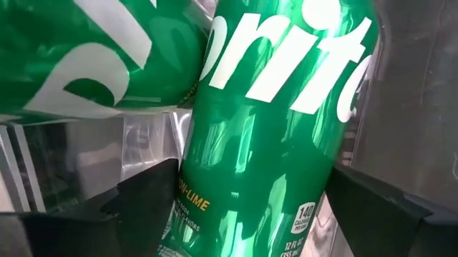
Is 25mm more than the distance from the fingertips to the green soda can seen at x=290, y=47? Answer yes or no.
no

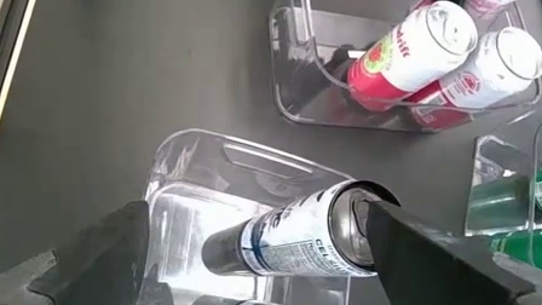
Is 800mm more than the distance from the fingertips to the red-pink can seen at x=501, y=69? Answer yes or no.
yes

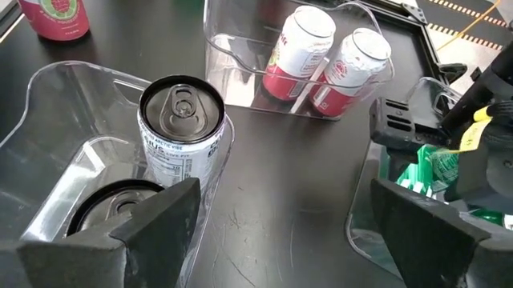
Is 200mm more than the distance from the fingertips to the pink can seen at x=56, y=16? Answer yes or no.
no

